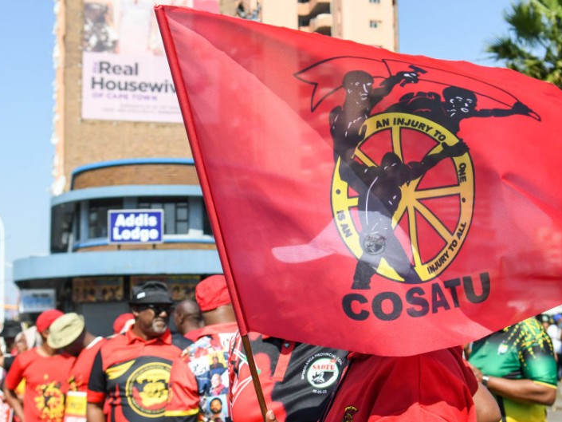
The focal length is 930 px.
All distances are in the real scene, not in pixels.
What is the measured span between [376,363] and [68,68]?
50093mm

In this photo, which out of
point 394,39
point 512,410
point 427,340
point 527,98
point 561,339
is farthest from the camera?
point 394,39

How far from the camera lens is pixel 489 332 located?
310 centimetres

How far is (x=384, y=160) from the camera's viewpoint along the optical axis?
3.27 metres

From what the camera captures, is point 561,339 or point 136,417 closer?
point 136,417

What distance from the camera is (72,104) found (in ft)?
167

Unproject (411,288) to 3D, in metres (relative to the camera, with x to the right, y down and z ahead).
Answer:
(0.44, 0.26, 3.12)

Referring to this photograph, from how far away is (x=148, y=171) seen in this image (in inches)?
1555

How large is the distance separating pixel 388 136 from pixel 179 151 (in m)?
49.2

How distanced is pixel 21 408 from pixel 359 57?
6.60 meters

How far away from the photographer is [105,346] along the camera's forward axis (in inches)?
257

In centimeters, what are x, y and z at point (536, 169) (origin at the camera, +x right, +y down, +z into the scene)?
(95, -15, 341)

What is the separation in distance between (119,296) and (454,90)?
36.3 meters

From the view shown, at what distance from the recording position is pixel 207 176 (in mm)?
3429

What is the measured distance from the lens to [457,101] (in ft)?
11.3

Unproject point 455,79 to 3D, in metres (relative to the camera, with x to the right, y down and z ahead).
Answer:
(0.68, -0.51, 3.59)

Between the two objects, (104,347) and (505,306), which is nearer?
(505,306)

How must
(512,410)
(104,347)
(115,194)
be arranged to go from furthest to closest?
(115,194)
(104,347)
(512,410)

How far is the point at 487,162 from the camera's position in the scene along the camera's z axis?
3319mm

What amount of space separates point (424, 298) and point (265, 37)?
1158mm

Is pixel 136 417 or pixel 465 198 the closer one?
pixel 465 198

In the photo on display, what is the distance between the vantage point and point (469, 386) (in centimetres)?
319

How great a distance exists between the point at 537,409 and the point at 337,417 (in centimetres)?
290
